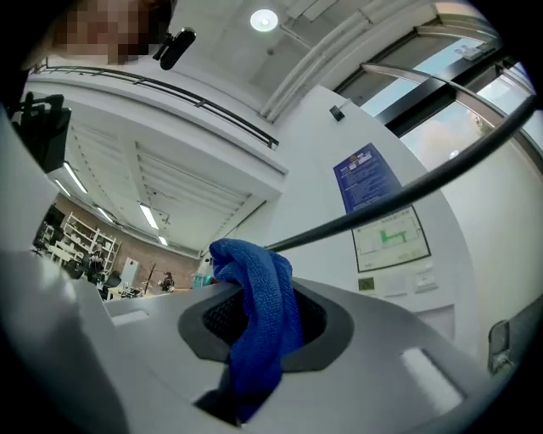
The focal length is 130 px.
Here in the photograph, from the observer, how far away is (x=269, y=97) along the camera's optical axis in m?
2.27

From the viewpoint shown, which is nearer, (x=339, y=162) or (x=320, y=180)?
(x=339, y=162)

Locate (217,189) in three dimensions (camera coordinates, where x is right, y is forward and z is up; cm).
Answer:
(-78.6, 177.0, 37.6)

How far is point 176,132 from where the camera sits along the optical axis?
33.38 inches

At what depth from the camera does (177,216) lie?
2591mm

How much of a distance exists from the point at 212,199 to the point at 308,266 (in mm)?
1820

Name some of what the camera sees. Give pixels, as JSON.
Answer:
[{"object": "dark bar", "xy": [399, 199]}, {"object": "cloth", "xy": [260, 326]}]

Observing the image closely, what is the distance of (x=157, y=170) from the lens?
1.42 m

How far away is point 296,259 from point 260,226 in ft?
2.48

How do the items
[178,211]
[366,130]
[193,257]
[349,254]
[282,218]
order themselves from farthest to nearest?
[193,257], [178,211], [282,218], [366,130], [349,254]

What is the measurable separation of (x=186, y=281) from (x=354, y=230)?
635.6 cm

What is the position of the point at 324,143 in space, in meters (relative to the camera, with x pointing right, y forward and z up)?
(0.456, 0.973, 0.616)

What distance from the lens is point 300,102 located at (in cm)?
196.5

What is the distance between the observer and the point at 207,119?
3.235ft

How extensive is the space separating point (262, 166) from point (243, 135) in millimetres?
396

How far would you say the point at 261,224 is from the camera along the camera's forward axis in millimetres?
1473

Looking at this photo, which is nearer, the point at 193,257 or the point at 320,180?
the point at 320,180

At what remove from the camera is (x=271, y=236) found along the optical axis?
3.896ft
